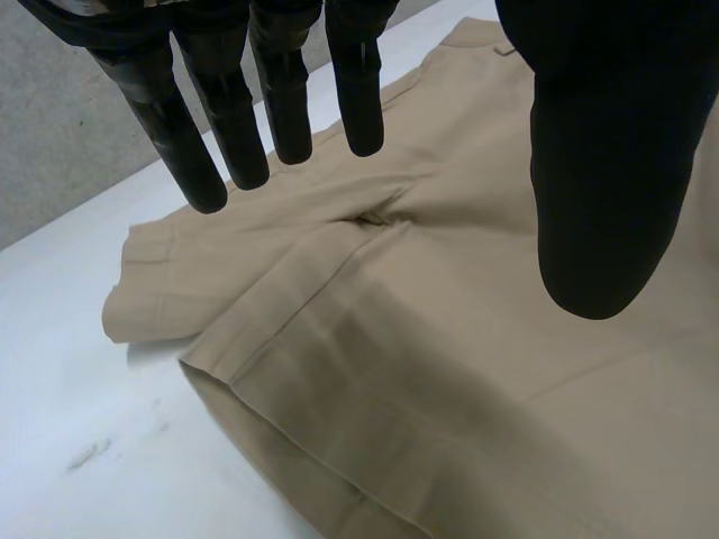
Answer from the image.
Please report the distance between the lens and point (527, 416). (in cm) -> Along the camera's viewing axis, point (527, 416) is 19 cm out.
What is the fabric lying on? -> A smooth white surface
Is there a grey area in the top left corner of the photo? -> Yes, there is.
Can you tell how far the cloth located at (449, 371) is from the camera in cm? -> The estimated depth of the cloth located at (449, 371) from the camera is 22 cm.
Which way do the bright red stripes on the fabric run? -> It has no red stripes; it's plain tan.
